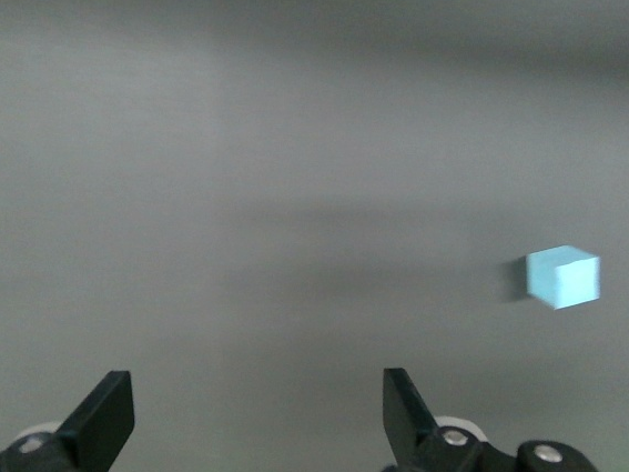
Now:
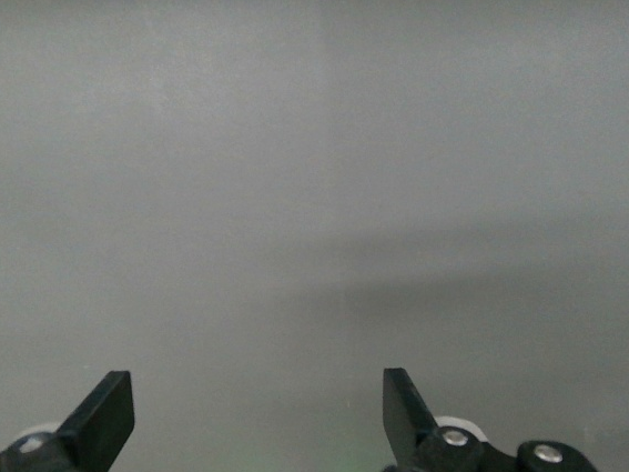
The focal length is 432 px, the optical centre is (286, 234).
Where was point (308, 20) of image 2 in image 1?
[203, 81]
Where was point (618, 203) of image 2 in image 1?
[483, 289]
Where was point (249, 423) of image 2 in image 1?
[112, 471]
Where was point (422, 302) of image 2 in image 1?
[295, 365]
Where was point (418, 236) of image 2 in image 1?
[297, 303]
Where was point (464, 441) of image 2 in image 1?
on the gripper
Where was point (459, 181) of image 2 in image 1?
[340, 255]
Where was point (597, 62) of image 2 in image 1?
[476, 160]
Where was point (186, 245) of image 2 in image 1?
[56, 292]
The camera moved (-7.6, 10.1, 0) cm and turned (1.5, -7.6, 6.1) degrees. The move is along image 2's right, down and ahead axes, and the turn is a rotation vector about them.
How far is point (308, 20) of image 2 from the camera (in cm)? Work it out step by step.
Match in image 1: (203, 81)
Lens distortion: small
With the camera's turn undone = (203, 81) rotated by (-1.5, 7.6, -6.1) degrees = (247, 103)
Shift in y = 103 - 20 = 83 px
Pixels from centre = 103 - 234 = -131 px
Depth = (focal length · move down - pixels from centre · move ahead) / shift = (432 · 10.1 - (-131) · 0) / 83 = (4363.2 - 0) / 83 = 4363.2 / 83 = 52.6 cm
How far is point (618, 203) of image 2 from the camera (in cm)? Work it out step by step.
Match in image 1: (483, 289)
Lens distortion: small
With the camera's turn undone = (483, 289) rotated by (-1.5, 7.6, -6.1) degrees = (564, 279)
Shift in y = 279 - 203 = 76 px
Pixels from centre = 279 - 234 = 45 px
Depth = (focal length · move down - pixels from centre · move ahead) / shift = (432 · 10.1 - 45 · 0) / 76 = (4363.2 - 0) / 76 = 4363.2 / 76 = 57.4 cm
